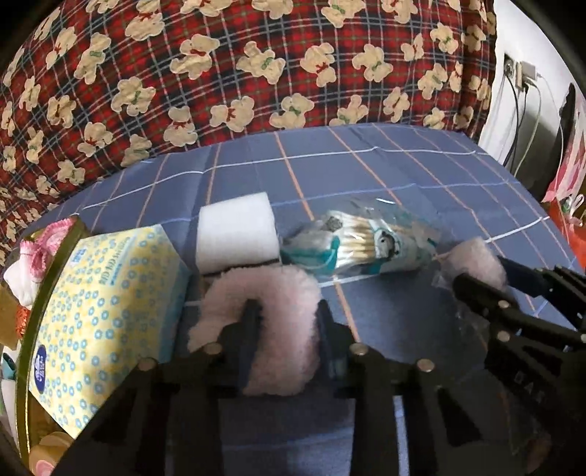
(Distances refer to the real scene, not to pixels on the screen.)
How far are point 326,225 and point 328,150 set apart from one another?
0.668 ft

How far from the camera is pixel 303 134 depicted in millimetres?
317

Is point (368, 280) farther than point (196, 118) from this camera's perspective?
No

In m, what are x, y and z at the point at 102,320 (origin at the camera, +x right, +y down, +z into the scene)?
(-0.083, 0.032, 0.072)

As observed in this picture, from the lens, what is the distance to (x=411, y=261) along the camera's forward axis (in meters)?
0.120

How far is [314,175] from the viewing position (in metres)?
0.234

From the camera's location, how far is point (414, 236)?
118 mm

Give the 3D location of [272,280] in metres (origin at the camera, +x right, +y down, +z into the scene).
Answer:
(-0.007, 0.016, 0.117)

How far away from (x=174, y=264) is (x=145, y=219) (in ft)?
0.416

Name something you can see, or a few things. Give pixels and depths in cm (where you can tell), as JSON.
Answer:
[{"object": "yellow tissue pack", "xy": [103, 311], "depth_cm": 7.5}, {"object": "white foam block", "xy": [236, 231], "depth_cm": 13.2}, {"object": "blue checked bedsheet", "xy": [385, 176], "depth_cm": 22.8}, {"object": "fluffy pink cloth", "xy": [271, 293], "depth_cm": 11.2}, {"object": "gold-rimmed tray", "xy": [40, 304]}]

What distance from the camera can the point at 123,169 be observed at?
0.303 metres

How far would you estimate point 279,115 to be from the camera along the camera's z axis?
322mm

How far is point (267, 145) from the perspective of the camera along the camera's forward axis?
29.5cm

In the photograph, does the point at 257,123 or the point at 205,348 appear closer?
the point at 205,348

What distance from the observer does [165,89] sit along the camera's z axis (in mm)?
230

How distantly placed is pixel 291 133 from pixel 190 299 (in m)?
0.297

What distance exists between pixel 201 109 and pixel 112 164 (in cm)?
19.2

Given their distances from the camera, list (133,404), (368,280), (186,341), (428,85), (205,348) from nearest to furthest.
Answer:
(133,404) → (205,348) → (186,341) → (368,280) → (428,85)
